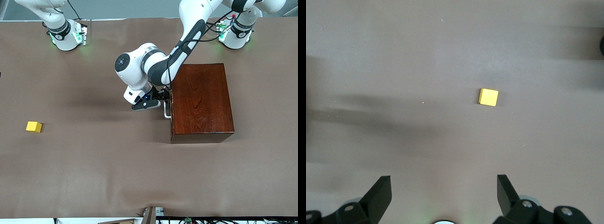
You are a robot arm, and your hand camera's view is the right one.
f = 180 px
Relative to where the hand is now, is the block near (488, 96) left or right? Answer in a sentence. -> With respect to the fingers, the block near (488, 96) is located on the right.
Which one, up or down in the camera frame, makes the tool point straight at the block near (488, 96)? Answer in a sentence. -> The gripper, to aim squarely at the block near (488, 96), must move in the image up.
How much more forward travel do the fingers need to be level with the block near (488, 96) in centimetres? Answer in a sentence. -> The approach depth from the fingertips to the block near (488, 96) is about 41.7 cm.
